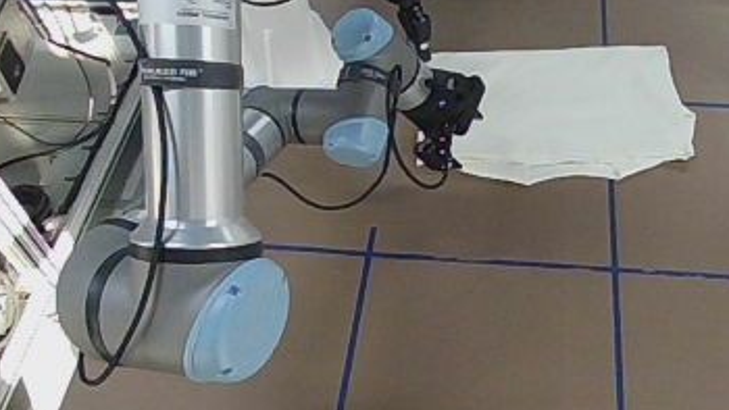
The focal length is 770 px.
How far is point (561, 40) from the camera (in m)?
1.566
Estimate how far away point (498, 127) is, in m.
1.413
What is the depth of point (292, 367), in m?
1.130
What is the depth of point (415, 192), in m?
1.328
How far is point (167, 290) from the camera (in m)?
0.665
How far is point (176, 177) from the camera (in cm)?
65.9
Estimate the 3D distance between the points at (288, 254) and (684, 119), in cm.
75.1
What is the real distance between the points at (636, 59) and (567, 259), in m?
0.492
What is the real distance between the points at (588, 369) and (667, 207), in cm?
35.4
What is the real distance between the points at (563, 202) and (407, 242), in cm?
27.6
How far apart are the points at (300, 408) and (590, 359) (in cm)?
42.6
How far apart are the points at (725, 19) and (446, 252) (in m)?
0.844
